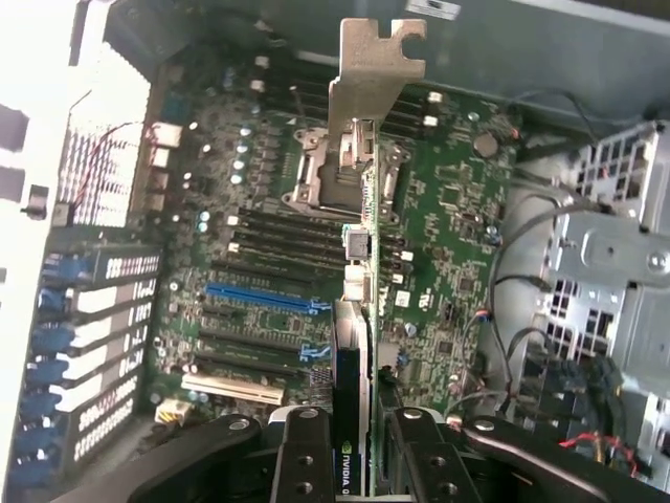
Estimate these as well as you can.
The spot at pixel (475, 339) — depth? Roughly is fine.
I'd say 37 cm.
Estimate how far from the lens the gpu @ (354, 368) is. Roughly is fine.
It's roughly 13 cm from the lens.
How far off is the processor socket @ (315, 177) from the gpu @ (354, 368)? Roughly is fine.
~25 cm
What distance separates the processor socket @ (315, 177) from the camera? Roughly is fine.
Approximately 35 cm.
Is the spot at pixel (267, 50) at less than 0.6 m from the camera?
Yes
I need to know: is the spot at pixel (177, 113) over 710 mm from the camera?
No
